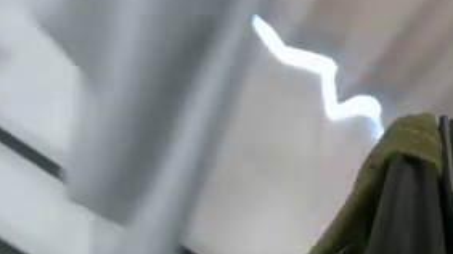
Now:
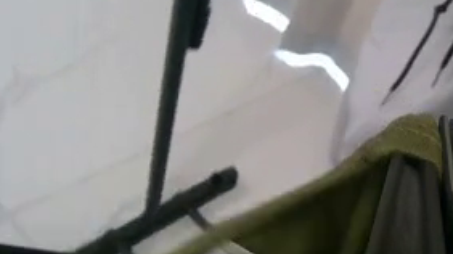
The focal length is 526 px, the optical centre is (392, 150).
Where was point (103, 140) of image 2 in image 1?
out of view
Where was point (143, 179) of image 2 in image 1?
out of view
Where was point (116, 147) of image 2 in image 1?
out of view
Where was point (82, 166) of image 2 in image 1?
out of view
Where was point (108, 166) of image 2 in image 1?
out of view
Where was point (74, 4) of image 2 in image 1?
out of view
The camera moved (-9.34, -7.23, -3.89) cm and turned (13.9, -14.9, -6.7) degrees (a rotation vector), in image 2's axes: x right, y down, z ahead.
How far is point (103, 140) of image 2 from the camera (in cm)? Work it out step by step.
In image 1: out of view, so can't triangulate
Depth by eye ≈ 105.5 cm
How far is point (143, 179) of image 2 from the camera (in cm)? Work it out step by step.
In image 1: out of view, so can't triangulate
Depth by eye ≈ 103.9 cm
